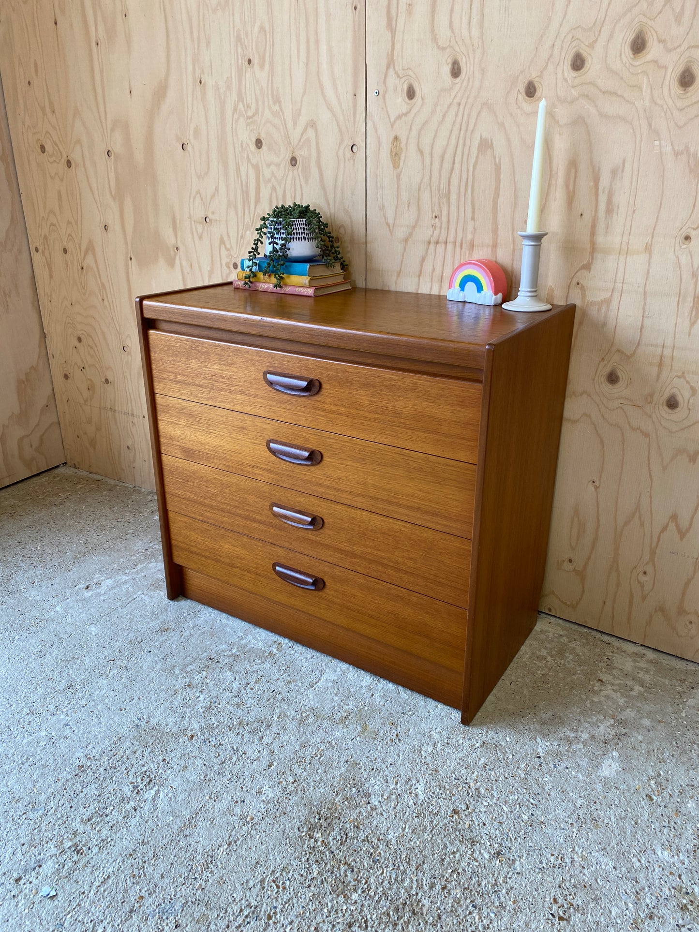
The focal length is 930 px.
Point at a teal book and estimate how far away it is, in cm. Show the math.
Location: (295, 267)
Edges: (241, 264), (341, 269)
Size in pixels = sqrt((341 - 241)**2 + (269 - 264)**2) = 100 px
Actual size ~ 22.4 cm
Depth = focal length * actual size / size in pixels = 930 * 22.4 / 100 = 208.3 cm
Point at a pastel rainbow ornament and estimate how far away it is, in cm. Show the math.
Location: (477, 282)
Edges: (449, 284), (506, 280)
Size in pixels = sqrt((506 - 449)**2 + (284 - 280)**2) = 57 px
Actual size ~ 11.7 cm
Depth = focal length * actual size / size in pixels = 930 * 11.7 / 57 = 190.9 cm
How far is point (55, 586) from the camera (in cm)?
225.5
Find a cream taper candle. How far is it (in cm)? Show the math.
Location: (537, 174)
Edges: (532, 232), (542, 101)
Size in pixels = sqrt((542 - 532)**2 + (232 - 101)**2) = 131 px
Actual size ~ 24.9 cm
Depth = focal length * actual size / size in pixels = 930 * 24.9 / 131 = 176.8 cm
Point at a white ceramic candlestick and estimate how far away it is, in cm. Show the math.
Location: (528, 276)
Edges: (526, 309), (533, 233)
Size in pixels = sqrt((533 - 526)**2 + (309 - 233)**2) = 76 px
Actual size ~ 15.1 cm
Depth = focal length * actual size / size in pixels = 930 * 15.1 / 76 = 184.8 cm
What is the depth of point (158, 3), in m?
2.208
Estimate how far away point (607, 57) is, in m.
1.736
